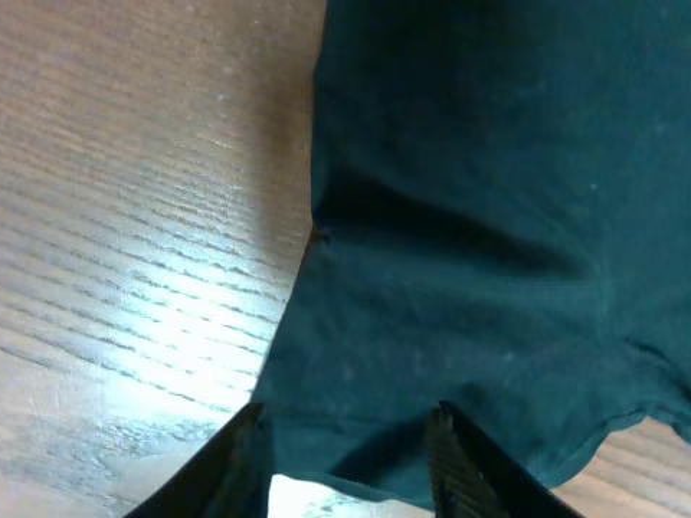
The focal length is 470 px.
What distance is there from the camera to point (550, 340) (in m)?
0.183

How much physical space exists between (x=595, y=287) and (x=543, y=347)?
31mm

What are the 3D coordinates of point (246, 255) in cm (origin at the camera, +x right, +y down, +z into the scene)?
(-3.4, -0.1, 16.3)

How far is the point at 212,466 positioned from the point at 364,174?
4.52 inches

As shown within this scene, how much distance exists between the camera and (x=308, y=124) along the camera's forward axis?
156 mm

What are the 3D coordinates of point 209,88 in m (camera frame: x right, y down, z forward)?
(-0.044, -0.055, 0.150)

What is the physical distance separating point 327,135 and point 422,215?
0.142 ft

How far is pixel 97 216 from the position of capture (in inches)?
6.08

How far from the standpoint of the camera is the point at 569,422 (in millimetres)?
191

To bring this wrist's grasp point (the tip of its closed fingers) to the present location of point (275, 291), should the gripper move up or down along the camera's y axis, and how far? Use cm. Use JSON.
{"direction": "up", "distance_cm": 2.2}

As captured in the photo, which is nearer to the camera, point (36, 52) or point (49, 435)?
point (36, 52)

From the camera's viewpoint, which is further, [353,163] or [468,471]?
[353,163]

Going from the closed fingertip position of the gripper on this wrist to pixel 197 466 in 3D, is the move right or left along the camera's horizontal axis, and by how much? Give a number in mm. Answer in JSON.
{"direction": "left", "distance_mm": 21}

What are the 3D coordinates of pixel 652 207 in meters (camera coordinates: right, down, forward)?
(0.118, -0.020, 0.177)

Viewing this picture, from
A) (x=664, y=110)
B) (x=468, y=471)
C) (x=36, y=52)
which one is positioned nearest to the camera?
(x=468, y=471)

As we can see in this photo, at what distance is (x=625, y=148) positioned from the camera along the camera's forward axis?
0.171m

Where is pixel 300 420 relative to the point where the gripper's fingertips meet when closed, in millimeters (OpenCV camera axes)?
(-17, 28, 83)

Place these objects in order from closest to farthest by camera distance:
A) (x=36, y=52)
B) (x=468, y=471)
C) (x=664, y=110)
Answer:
(x=468, y=471)
(x=36, y=52)
(x=664, y=110)

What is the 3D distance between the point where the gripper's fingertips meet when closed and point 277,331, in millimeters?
80

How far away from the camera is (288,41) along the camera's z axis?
0.149 metres

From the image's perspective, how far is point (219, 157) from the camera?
155mm

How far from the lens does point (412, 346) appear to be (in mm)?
177

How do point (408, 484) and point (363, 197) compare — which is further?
point (408, 484)

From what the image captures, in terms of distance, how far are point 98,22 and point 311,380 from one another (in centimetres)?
13.8

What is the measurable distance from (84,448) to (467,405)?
0.478ft

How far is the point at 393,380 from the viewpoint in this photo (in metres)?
0.179
